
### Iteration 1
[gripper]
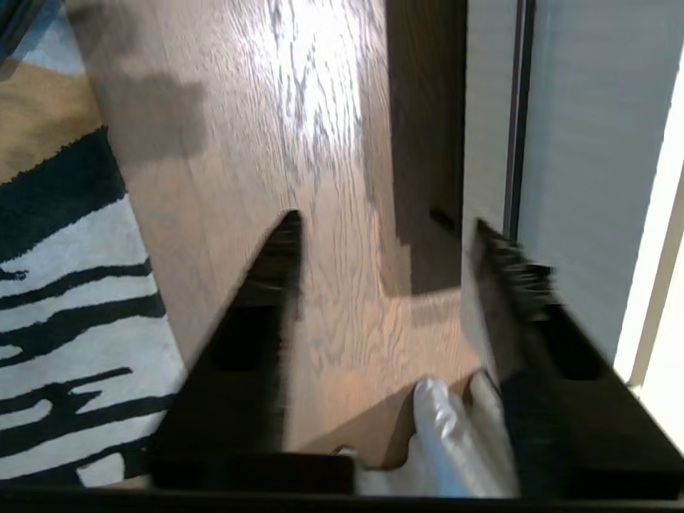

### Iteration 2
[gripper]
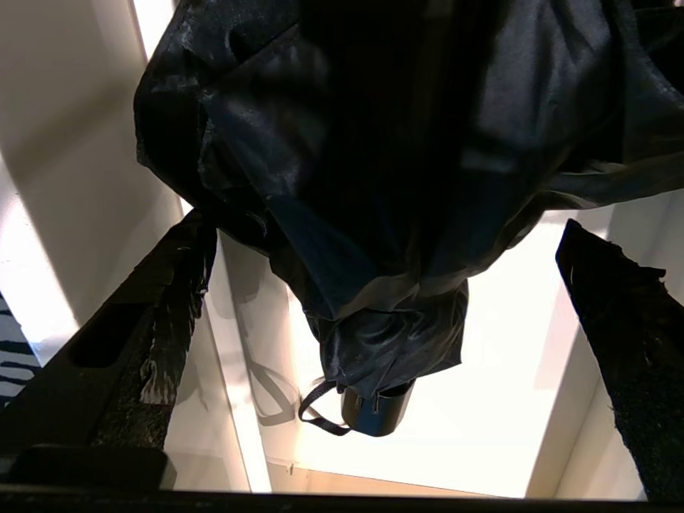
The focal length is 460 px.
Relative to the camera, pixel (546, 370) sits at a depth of twenty-six centimetres.
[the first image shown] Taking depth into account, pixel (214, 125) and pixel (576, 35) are forty-four centimetres apart.
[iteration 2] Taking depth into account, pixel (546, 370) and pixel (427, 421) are nine centimetres apart.
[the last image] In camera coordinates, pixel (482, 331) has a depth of twenty-five centimetres.
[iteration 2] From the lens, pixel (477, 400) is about twenty-eight centimetres away.
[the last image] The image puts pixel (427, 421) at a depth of thirty centimetres.
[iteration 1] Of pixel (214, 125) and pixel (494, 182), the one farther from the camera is pixel (214, 125).
